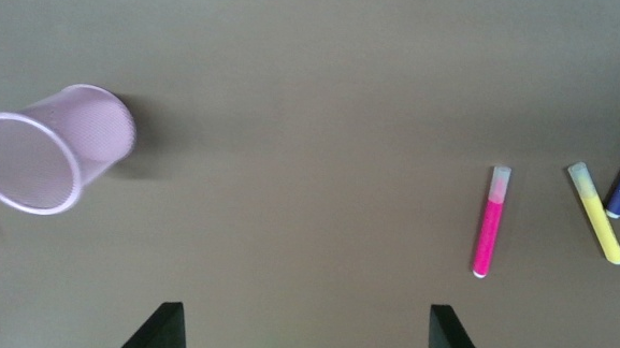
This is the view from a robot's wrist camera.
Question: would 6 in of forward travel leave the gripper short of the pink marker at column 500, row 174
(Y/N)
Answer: Y.

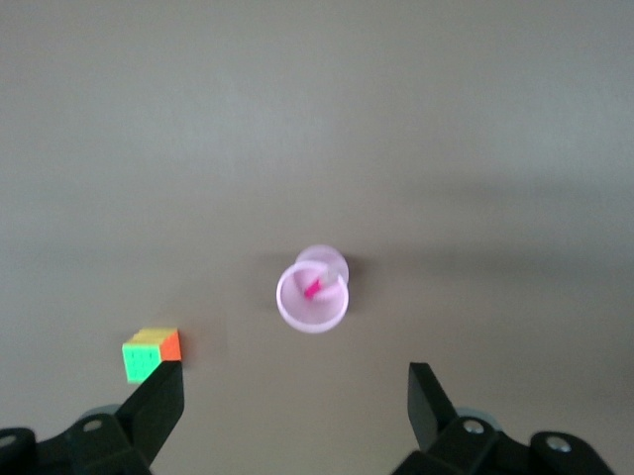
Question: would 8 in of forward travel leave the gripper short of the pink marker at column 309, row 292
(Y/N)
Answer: Y.

